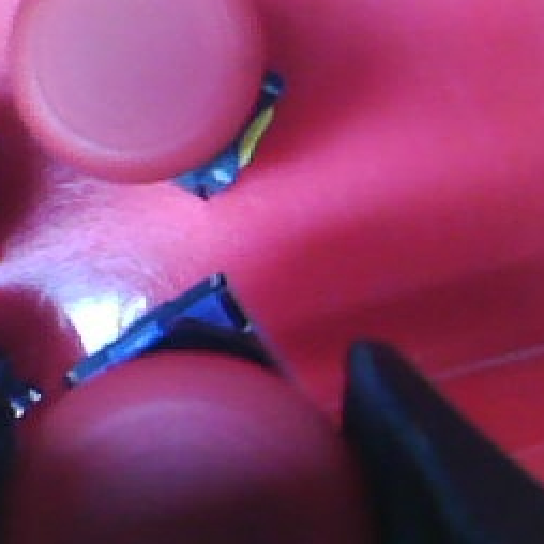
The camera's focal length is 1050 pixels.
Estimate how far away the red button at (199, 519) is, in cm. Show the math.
Actual span ≈ 3.3 cm
Edge pixels: (3, 519), (367, 519)
Span in the image = 367 - 3 = 364 px
Distance = focal length × actual span / span in the image = 1050 × 3.3 / 364 = 9.5 cm
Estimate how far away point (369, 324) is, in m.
0.225
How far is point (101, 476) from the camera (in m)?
0.095
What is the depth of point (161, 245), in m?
0.229
